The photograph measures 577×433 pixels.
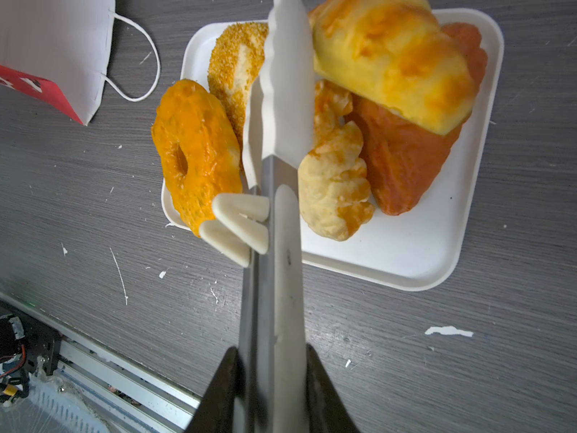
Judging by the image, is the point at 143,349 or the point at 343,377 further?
the point at 143,349

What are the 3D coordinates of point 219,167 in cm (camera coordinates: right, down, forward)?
(-5.6, -3.6, 19.1)

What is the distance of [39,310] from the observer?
360 millimetres

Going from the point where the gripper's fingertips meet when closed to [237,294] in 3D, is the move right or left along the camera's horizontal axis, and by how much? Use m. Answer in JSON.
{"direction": "left", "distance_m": 0.050}

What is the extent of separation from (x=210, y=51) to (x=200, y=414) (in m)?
0.33

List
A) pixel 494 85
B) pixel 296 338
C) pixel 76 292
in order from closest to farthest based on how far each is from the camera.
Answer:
pixel 296 338, pixel 494 85, pixel 76 292

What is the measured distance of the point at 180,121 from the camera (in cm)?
20.2

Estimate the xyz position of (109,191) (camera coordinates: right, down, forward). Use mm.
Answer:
(-253, -33, 324)

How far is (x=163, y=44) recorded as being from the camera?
30.6 cm

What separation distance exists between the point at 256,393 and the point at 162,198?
264mm

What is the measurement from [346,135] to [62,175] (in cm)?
43.1

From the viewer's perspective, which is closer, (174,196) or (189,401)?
(174,196)

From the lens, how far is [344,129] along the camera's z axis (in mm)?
175

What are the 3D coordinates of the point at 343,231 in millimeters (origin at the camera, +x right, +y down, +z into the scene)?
(41, 11, 192)

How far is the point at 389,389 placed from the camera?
8.85 inches

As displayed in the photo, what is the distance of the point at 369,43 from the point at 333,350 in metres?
0.23

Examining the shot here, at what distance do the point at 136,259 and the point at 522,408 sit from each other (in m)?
0.41

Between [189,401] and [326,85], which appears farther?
[189,401]

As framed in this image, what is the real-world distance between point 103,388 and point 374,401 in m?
0.35

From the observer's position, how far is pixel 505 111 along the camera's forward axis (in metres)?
0.21

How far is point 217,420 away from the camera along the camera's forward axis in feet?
0.20

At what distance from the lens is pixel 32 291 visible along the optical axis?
365 millimetres

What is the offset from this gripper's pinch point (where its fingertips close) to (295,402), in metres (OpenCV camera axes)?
(0.010, 0.000, -0.022)

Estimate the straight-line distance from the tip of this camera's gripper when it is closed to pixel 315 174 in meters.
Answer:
0.12

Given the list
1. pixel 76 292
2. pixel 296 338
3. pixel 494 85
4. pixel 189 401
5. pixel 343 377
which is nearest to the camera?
pixel 296 338

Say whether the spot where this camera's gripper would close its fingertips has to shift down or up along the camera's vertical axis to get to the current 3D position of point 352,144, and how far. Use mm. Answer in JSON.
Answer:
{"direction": "up", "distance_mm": 98}

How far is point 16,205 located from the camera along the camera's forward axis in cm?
38.2
